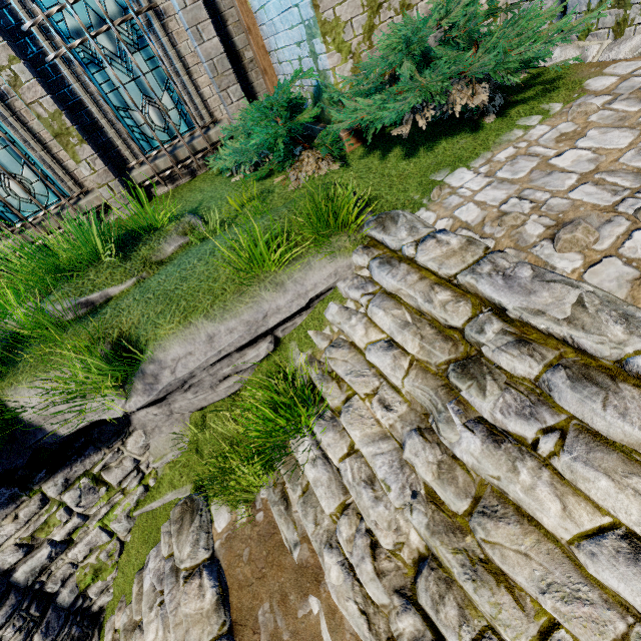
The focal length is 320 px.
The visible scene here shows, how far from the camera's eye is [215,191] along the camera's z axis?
6.02 m

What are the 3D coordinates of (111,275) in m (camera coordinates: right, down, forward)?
(-2.95, -0.63, 4.52)

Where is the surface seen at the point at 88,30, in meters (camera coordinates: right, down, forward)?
(-3.94, -4.93, 5.45)

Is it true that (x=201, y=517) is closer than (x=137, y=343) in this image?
No

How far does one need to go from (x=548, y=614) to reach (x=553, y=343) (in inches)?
68.1

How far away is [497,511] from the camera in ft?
7.51

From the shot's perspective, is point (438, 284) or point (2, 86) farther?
point (2, 86)

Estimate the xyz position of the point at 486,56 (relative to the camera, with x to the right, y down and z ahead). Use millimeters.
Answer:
(1679, -2673, 3246)

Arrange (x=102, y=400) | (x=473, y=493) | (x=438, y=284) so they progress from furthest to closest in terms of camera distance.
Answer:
(x=102, y=400)
(x=438, y=284)
(x=473, y=493)

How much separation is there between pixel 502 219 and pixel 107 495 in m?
6.37

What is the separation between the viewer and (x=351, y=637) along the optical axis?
2824 millimetres

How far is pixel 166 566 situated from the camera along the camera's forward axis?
4.12 m

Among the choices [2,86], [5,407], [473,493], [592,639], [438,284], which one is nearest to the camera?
[592,639]

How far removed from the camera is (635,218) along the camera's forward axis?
2.44 m

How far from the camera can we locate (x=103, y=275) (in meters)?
4.54

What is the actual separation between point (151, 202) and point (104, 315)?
12.5 ft

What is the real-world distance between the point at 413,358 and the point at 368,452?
1013mm

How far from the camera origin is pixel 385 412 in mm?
3053

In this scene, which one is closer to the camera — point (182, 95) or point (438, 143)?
point (438, 143)

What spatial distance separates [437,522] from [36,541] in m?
5.48

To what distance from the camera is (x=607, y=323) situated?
2094 millimetres

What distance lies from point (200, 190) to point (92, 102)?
7.59 feet

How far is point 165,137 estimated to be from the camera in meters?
6.66
